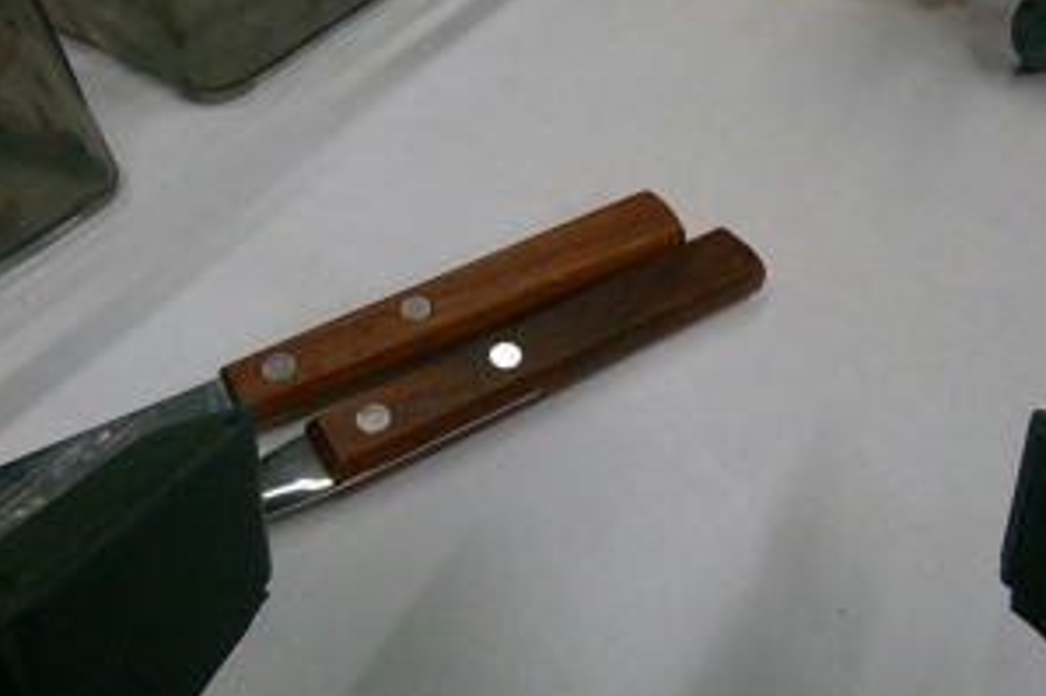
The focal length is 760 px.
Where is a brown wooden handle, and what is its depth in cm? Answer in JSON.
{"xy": [334, 358], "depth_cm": 13.8}
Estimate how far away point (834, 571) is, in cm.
13.2
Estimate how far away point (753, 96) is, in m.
0.21
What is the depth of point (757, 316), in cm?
16.6
